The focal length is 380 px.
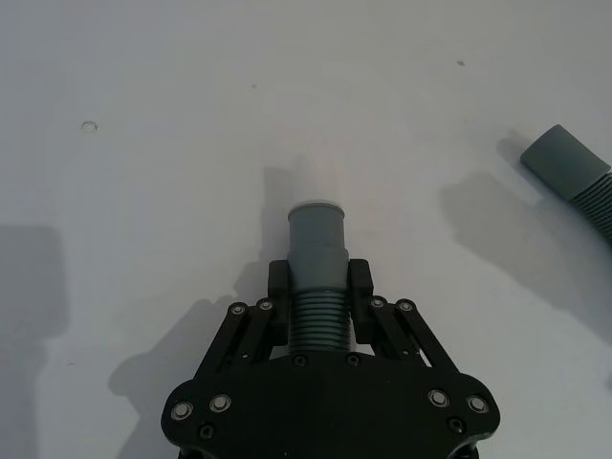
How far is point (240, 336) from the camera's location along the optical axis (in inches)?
5.42

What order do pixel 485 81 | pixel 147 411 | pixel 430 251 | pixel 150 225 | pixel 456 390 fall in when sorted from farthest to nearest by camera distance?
pixel 485 81 → pixel 430 251 → pixel 150 225 → pixel 147 411 → pixel 456 390

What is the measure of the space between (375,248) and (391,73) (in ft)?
0.406

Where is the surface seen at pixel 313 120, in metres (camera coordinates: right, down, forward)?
(0.004, -0.059, 0.200)

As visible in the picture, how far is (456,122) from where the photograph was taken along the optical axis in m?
0.233

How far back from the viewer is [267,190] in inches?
6.84

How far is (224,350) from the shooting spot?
126mm

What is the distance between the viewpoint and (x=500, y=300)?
0.185 meters

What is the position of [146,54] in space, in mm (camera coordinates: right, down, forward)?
(-80, -90, 189)

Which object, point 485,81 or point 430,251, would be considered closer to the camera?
point 430,251

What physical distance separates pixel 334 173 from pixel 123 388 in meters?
0.128

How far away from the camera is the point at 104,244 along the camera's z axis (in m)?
0.143

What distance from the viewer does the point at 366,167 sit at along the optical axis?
0.644ft

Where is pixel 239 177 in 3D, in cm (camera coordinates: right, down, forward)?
(-3.0, -2.4, 17.2)

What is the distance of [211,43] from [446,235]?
16.2 cm

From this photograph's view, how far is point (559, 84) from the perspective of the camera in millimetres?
288

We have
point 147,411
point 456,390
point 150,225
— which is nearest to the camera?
point 456,390

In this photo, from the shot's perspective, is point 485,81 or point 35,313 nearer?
point 35,313

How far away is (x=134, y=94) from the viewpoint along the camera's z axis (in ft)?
0.578

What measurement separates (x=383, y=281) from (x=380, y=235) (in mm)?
23

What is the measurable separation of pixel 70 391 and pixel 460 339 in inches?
6.08

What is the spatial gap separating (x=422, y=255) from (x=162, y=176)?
12.6cm
